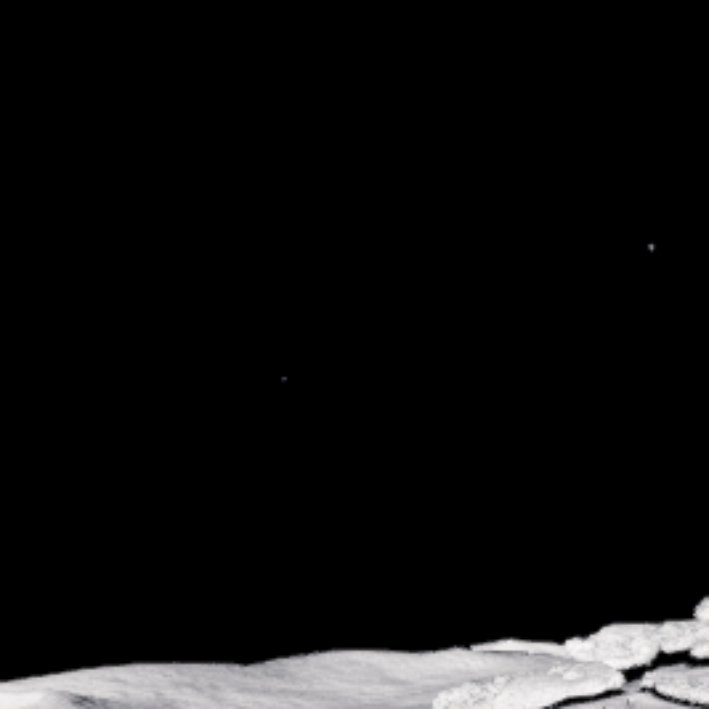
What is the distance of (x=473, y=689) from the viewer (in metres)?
11.3

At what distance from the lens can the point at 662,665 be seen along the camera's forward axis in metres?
13.4

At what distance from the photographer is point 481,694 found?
11110mm

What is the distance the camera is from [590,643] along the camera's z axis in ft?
40.3

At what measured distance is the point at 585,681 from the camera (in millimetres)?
10583
